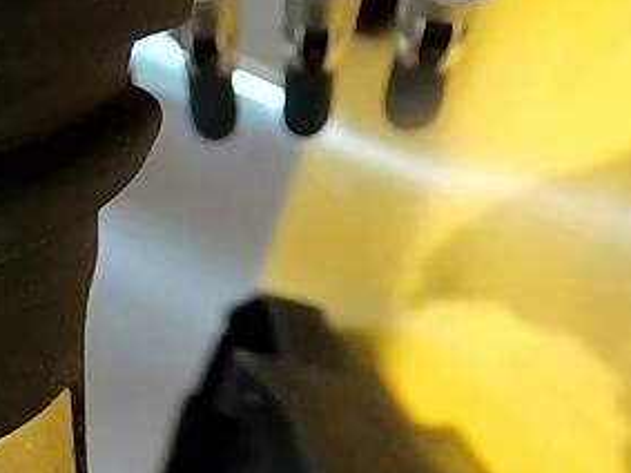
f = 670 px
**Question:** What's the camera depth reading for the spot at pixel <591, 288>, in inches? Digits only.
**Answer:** 6.3

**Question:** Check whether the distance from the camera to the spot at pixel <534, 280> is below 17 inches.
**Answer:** yes

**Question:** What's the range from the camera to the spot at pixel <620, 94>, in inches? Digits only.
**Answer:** 6.6

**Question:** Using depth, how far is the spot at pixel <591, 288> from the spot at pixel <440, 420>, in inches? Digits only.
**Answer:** 2.1

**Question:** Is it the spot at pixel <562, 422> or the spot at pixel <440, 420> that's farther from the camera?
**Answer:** spot at pixel <440, 420>

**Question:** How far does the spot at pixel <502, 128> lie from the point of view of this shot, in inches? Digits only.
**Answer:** 8.0

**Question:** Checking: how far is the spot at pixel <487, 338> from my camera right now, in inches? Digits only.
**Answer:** 7.2

